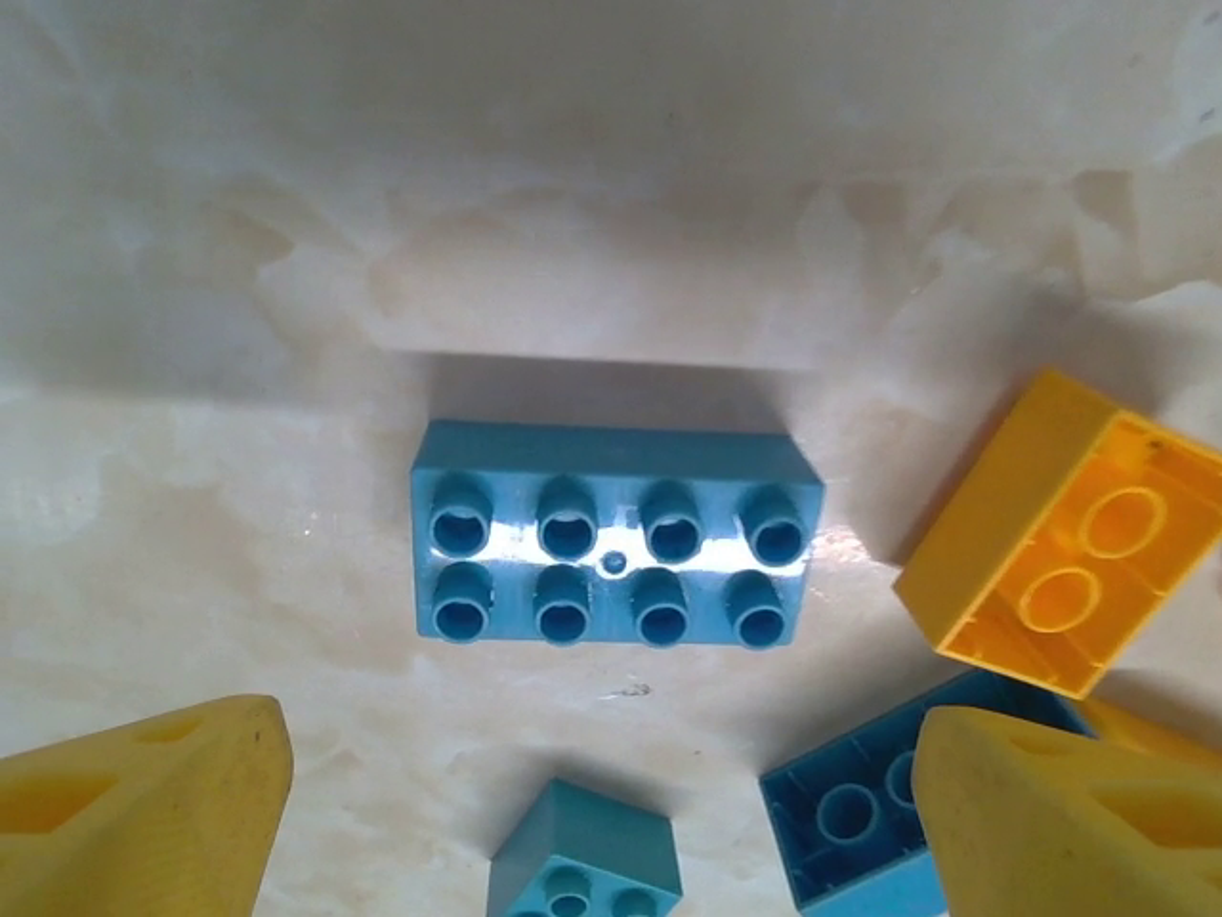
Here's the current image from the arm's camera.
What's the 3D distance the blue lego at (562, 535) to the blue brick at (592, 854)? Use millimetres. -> 78 mm or so.
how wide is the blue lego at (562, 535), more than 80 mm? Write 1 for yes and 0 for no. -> 0
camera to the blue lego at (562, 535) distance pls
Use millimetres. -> I'd estimate 118 mm.
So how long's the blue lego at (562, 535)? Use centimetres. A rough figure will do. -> Around 6 cm, longest side.
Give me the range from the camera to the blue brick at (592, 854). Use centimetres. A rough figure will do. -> I'd say 15 cm.
